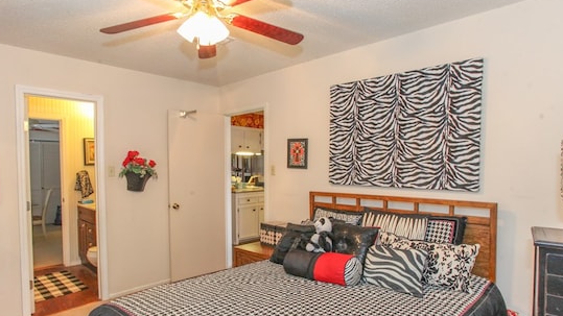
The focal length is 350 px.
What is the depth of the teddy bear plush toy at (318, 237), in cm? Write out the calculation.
Edge pixels: (319, 217), (319, 252)
True size ≈ 26.5 cm
Apparent size = 252 - 217 = 35 px
Depth = focal length × true size / apparent size = 350 × 26.5 / 35 = 265.0 cm
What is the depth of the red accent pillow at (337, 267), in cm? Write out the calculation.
Edge pixels: (313, 264), (362, 272)
True size ≈ 32.4 cm
Apparent size = √((362 - 313)² + (272 - 264)²) = 50 px
Depth = focal length × true size / apparent size = 350 × 32.4 / 50 = 226.8 cm
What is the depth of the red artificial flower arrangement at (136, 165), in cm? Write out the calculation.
Edge pixels: (121, 164), (156, 164)
True size ≈ 38.0 cm
Apparent size = 156 - 121 = 35 px
Depth = focal length × true size / apparent size = 350 × 38.0 / 35 = 380.0 cm
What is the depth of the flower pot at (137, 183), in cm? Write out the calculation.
Edge pixels: (125, 177), (151, 177)
True size ≈ 28.9 cm
Apparent size = 151 - 125 = 26 px
Depth = focal length × true size / apparent size = 350 × 28.9 / 26 = 389.0 cm
